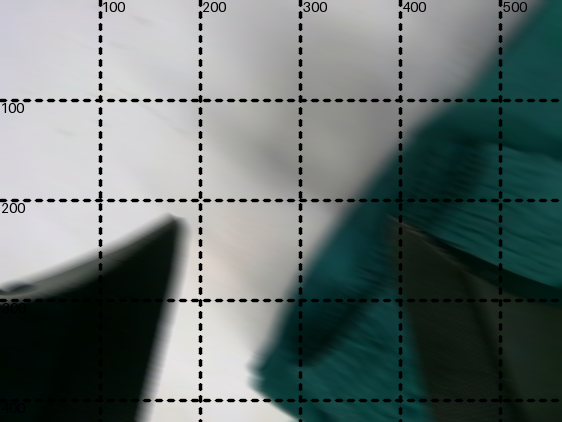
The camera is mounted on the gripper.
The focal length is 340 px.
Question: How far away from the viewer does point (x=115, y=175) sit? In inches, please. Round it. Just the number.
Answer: 13

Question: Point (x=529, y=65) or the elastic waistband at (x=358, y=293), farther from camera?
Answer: elastic waistband at (x=358, y=293)

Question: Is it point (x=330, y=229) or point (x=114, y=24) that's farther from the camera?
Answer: point (x=114, y=24)

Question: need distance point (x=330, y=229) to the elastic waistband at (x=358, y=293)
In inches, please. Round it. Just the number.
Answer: 2

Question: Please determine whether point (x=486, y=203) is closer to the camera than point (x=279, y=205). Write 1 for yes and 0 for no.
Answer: 1

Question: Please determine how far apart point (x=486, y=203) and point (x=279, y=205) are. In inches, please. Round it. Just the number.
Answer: 5

